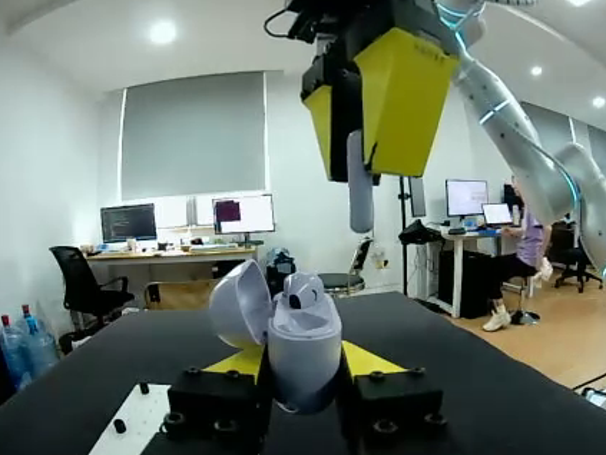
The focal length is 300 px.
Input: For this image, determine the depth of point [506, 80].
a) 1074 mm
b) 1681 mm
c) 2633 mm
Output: c
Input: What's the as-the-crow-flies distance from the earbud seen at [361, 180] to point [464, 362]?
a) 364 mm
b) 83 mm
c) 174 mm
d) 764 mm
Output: a
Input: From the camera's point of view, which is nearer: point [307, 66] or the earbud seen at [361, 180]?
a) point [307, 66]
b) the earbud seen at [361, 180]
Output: b
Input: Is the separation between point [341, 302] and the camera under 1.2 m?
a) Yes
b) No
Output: a
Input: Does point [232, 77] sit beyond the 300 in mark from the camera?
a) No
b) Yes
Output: a
